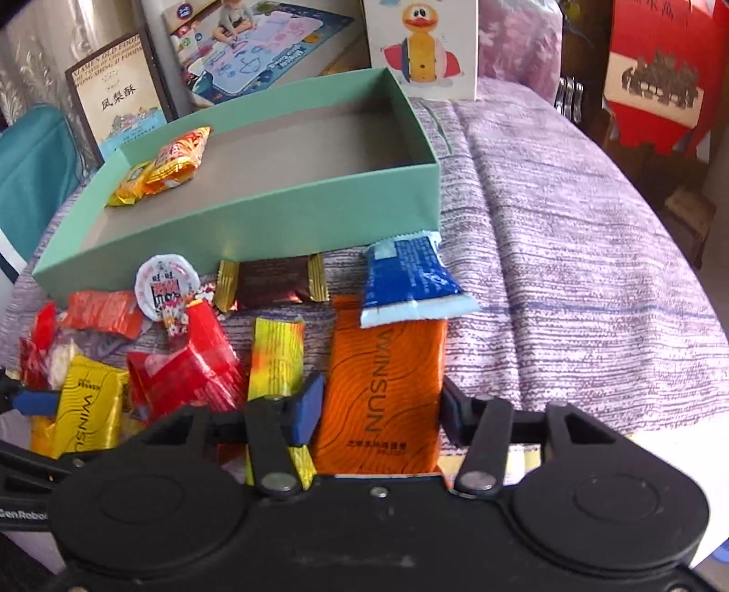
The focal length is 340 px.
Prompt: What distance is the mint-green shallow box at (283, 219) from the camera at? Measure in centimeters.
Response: 20.4 cm

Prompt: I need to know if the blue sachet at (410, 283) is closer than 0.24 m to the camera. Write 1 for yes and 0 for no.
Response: 1

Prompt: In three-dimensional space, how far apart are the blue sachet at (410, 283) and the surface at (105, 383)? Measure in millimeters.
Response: 202 mm

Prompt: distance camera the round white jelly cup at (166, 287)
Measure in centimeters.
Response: 20.4 cm

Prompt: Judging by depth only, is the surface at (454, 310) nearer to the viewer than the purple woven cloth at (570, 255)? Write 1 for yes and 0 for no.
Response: 1

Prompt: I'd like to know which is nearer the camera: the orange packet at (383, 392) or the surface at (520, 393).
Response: the orange packet at (383, 392)

